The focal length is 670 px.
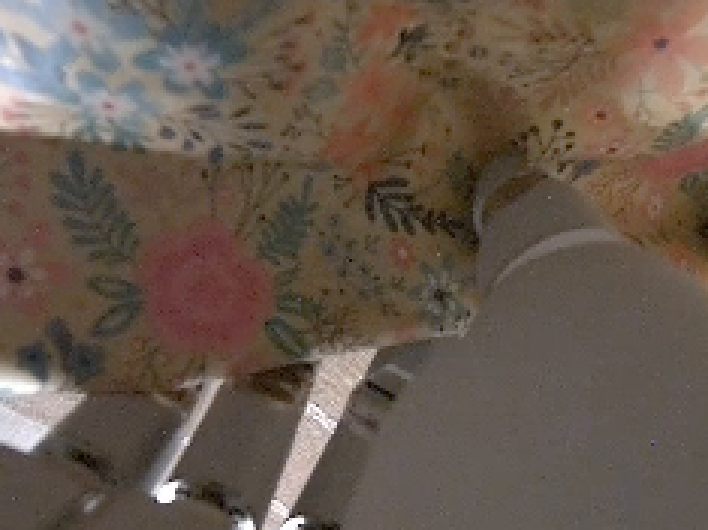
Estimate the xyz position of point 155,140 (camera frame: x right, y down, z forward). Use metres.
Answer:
(-0.030, -0.017, 0.109)

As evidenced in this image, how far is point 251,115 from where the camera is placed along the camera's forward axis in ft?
0.35

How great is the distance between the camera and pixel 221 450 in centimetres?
10.5

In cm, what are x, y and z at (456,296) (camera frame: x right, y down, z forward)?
(1.9, 0.6, 12.2)

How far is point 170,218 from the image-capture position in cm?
11.1

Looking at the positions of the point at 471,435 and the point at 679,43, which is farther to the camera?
the point at 679,43

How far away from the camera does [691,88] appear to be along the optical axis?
119mm

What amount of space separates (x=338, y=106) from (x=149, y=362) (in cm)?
4.8

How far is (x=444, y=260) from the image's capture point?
12.2cm

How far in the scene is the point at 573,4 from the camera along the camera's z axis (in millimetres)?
104

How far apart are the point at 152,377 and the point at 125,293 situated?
0.01 m

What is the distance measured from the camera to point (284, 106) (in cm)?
10.7

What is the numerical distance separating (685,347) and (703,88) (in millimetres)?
76

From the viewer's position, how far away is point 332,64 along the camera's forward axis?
10.5 cm

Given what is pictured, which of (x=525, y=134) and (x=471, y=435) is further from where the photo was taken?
(x=525, y=134)

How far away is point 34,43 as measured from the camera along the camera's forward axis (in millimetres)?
96

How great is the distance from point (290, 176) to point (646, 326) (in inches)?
2.71

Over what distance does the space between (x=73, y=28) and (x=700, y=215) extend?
0.12 meters

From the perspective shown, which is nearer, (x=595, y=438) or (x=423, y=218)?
(x=595, y=438)

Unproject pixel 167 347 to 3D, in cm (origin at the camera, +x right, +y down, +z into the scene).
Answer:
(-3.0, 1.3, 11.0)
